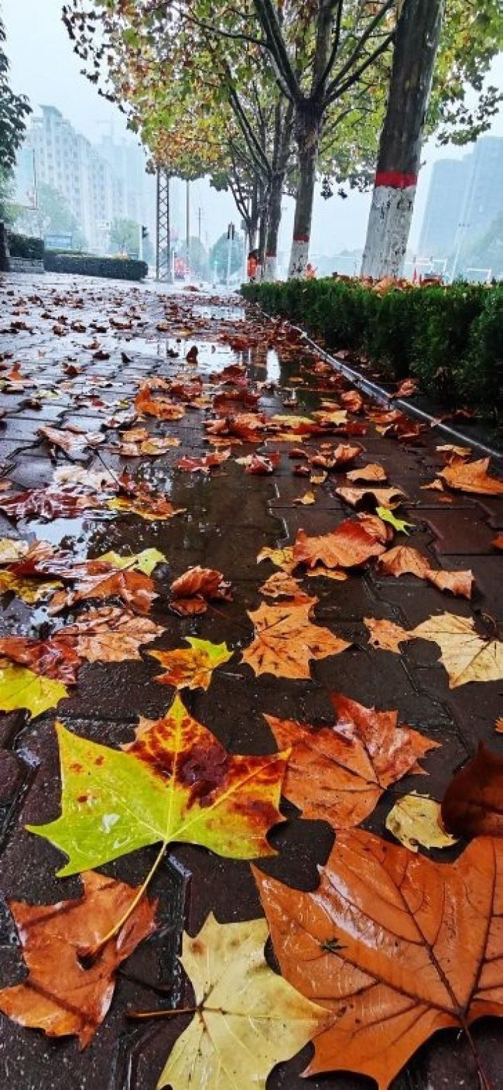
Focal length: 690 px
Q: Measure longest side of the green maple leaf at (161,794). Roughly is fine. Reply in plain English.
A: Roughly 0.19 m.
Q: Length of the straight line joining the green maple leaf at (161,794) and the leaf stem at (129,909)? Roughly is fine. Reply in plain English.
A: They're about 0.08 m apart.
